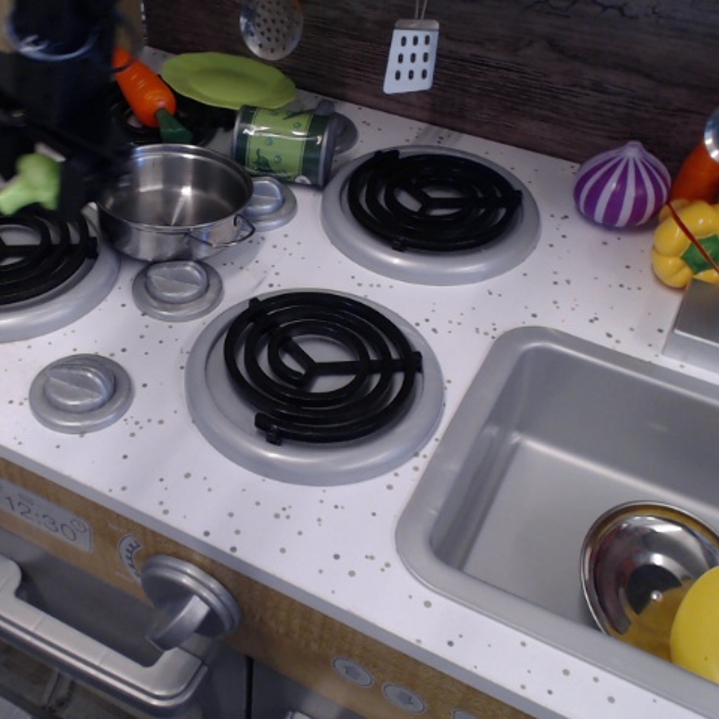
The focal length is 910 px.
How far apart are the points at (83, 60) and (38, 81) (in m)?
0.028
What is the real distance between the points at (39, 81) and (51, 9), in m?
0.045
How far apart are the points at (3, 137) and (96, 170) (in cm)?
5.9
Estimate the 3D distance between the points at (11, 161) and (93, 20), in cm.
13.0
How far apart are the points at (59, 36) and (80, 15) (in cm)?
1.3
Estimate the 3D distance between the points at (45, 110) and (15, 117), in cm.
3.8
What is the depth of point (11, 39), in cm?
41.0
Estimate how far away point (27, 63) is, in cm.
42.7
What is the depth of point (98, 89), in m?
0.461
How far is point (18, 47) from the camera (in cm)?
40.9
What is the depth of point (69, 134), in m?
0.449
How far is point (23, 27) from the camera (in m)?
0.409
